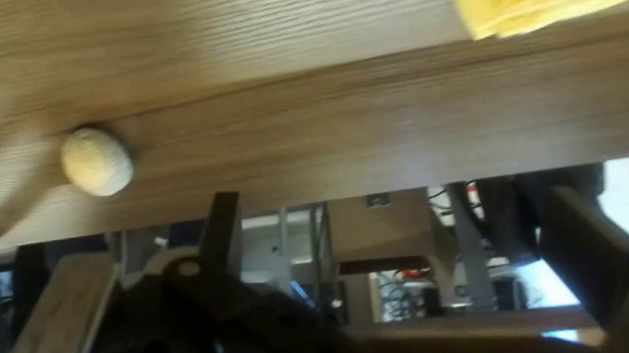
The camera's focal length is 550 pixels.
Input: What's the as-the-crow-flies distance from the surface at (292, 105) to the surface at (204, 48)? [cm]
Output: 6.8 centimetres.
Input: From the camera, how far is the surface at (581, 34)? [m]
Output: 0.291 metres.
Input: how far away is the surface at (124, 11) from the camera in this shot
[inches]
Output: 10.3 inches.
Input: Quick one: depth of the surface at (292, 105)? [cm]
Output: 33.1 centimetres.
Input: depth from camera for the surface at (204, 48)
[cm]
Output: 28.5 centimetres.
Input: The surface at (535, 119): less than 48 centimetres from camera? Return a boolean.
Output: True
